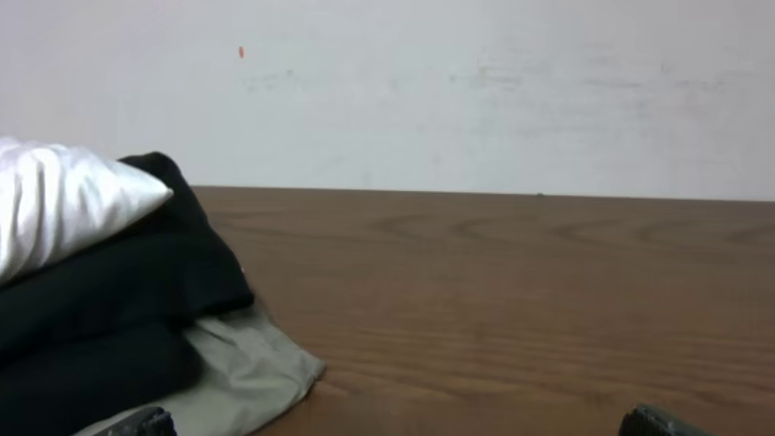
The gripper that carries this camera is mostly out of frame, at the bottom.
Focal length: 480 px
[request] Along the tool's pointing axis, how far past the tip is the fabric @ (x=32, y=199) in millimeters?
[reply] 150
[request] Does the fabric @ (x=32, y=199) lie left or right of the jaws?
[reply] left
